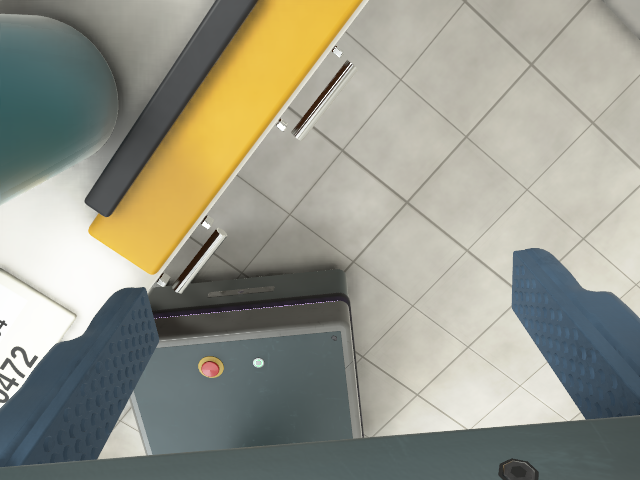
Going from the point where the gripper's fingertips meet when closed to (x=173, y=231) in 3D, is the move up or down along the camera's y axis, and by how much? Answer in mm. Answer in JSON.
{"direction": "up", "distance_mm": 21}

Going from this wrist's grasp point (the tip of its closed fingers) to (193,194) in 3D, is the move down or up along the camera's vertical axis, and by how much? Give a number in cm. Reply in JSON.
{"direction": "up", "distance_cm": 3.7}

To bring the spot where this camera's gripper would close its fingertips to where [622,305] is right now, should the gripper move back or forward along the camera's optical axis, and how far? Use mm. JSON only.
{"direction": "back", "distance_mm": 42}

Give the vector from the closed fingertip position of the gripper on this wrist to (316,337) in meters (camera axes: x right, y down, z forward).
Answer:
(-0.009, 0.160, 0.794)

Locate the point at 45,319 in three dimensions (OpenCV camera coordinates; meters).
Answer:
(-0.131, 0.038, 0.252)

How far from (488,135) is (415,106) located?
0.537 ft

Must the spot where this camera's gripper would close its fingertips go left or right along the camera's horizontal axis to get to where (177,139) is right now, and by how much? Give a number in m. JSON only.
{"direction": "left", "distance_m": 0.060}

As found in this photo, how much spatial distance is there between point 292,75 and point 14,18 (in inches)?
3.74

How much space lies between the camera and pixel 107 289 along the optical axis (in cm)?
25.0

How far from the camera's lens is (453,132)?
1076 mm

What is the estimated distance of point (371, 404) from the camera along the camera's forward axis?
133.3cm

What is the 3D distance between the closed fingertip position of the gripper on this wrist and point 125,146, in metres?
0.105

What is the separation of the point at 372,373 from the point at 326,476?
1271 millimetres

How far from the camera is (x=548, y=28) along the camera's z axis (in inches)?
39.43

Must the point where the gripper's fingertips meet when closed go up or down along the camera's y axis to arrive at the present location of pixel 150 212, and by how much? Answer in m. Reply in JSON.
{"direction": "up", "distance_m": 0.029}

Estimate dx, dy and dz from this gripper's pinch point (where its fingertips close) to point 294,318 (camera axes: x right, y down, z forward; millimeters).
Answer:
(-50, 128, 814)

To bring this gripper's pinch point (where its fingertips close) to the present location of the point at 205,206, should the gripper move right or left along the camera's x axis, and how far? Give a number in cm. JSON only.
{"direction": "left", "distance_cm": 5.1}

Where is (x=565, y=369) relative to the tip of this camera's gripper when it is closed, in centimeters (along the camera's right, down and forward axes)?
(5.6, 1.3, -3.7)

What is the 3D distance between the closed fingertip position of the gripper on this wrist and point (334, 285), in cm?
92.2

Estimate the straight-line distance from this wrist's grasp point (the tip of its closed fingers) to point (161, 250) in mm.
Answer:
99
